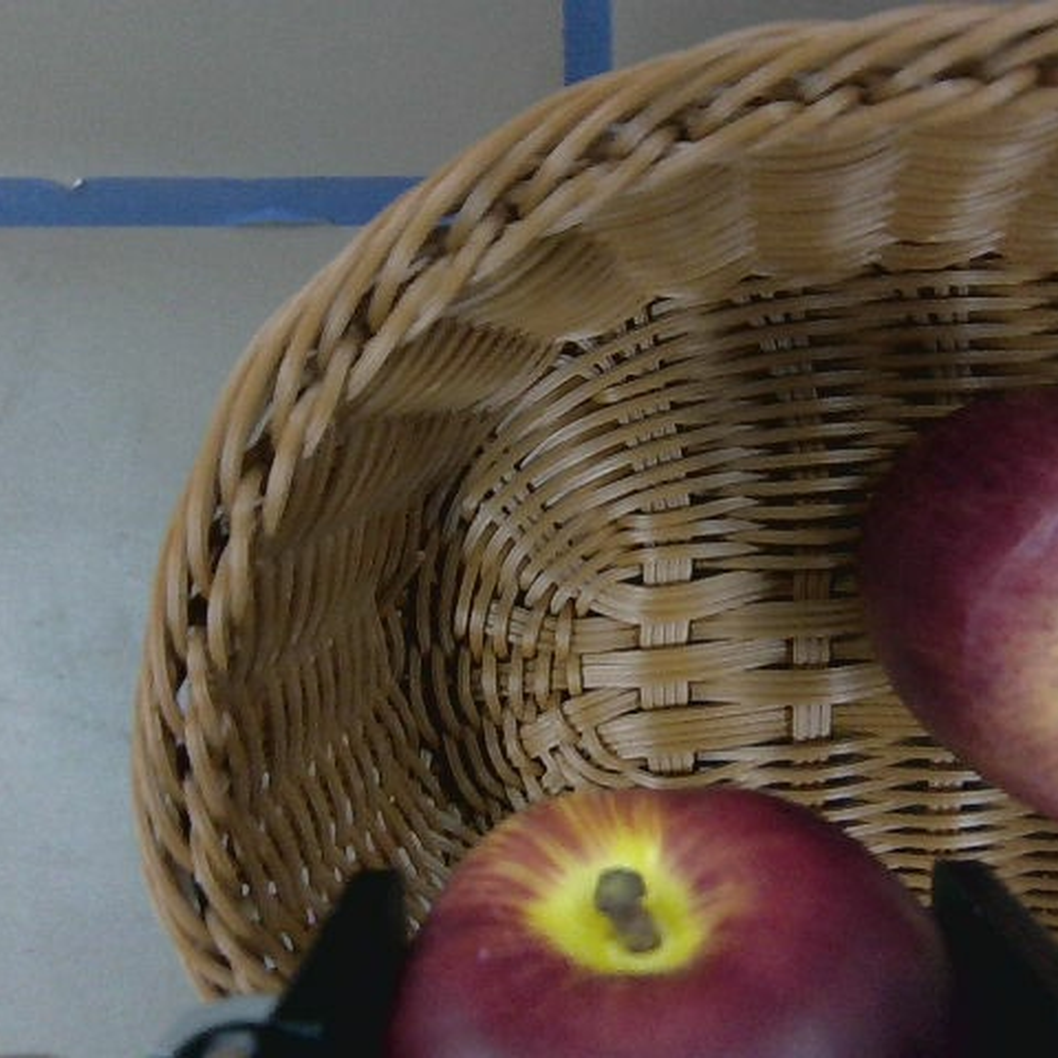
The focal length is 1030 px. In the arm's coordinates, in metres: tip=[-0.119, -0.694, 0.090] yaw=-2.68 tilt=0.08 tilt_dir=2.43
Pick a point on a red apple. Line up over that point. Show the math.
Red apple: pixel (657, 924)
Going straight down, the gripper lands at: (629, 723)
Error right in the image ≈ -0.004 m
Error up in the image ≈ 0.013 m, after correcting for the viewing angle (in raw pixels, the point is below the landing spot)
Image right, in the arm's axes = (cos(yaw), sin(yaw)) = (cos(-2.68), sin(-2.68)) = (-0.895, -0.445)
Image up, in the arm's axes = (-sin(yaw), cos(yaw)) = (0.445, -0.895)
Move = error right * image right + error up * image up = -0.004 * (-0.895, -0.445) + 0.013 * (0.445, -0.895) = (0.009, -0.010) m
New position = tip + move = (-0.119, -0.694) + (0.009, -0.010) = (-0.110, -0.704) m
Length of the move = sqrt(0.009^2 + (-0.010)^2) = 0.013 m
Already lined up (within 0.02 m)? 0.013 < 0.02, so yes
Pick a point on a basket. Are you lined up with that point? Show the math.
Basket: pixel (510, 538)
Going straight down, the gripper lands at: (629, 723)
Error right in the image ≈ -0.025 m
Error up in the image ≈ 0.044 m
Image right, in the arm's axes = (cos(yaw), sin(yaw)) = (cos(-2.68), sin(-2.68)) = (-0.895, -0.445)
Image up, in the arm's axes = (-sin(yaw), cos(yaw)) = (0.445, -0.895)
Move = error right * image right + error up * image up = -0.025 * (-0.895, -0.445) + 0.044 * (0.445, -0.895) = (0.042, -0.028) m
New position = tip + move = (-0.119, -0.694) + (0.042, -0.028) = (-0.077, -0.722) m
Length of the move = sqrt(0.042^2 + (-0.028)^2) = 0.050 m
Lined up (within 0.02 m)? 0.050 >= 0.02, so no
